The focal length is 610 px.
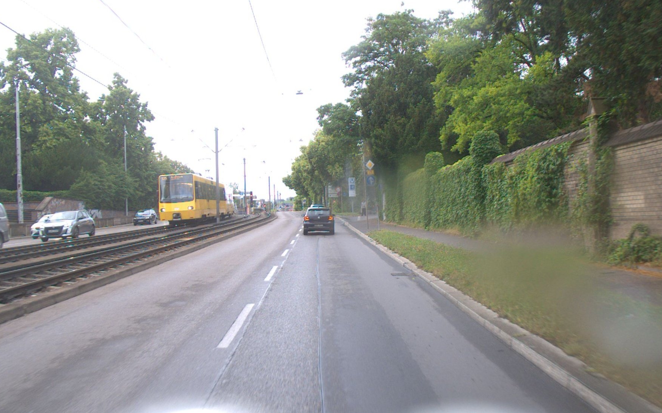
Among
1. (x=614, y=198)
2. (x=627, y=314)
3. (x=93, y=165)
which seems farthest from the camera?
(x=93, y=165)

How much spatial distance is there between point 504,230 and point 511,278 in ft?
31.6

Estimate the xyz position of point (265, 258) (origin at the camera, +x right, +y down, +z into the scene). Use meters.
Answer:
(-1.97, 1.50, 18.30)

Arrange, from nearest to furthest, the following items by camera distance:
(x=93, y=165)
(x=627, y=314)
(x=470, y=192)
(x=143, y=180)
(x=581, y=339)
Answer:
1. (x=581, y=339)
2. (x=627, y=314)
3. (x=470, y=192)
4. (x=93, y=165)
5. (x=143, y=180)

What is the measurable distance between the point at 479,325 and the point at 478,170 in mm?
14048

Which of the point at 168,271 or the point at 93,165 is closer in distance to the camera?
the point at 168,271

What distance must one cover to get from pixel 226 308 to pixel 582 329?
5288 millimetres

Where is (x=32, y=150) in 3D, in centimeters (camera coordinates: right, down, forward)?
(-3333, -594, 6811)

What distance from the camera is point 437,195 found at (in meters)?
28.4

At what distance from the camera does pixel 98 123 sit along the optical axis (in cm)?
7398

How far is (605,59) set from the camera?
999 centimetres

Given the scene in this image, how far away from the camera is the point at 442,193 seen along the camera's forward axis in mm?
27349

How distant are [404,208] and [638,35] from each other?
29.2 meters

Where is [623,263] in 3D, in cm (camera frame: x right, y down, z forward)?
(573, 106, 1181)

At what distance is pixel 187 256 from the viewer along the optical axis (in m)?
19.0

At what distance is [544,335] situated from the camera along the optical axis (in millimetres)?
6567

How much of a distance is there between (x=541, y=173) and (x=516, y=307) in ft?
28.2

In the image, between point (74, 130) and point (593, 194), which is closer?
point (593, 194)

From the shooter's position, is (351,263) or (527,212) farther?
(527,212)

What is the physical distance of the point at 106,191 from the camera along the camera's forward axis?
61.1m

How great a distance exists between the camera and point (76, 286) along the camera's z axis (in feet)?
36.0

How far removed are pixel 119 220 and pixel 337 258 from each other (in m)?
47.3

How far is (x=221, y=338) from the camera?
7.33 metres
